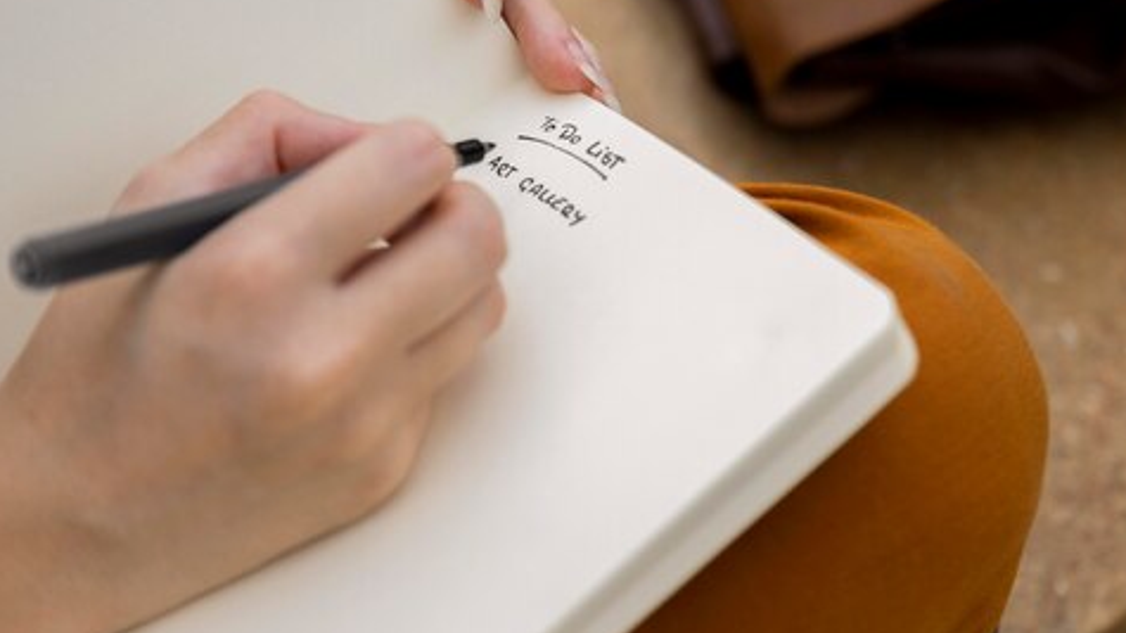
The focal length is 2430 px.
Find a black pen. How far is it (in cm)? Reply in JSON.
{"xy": [152, 233], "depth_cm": 61.7}
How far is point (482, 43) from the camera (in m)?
0.754
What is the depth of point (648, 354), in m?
0.657
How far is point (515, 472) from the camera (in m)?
0.650
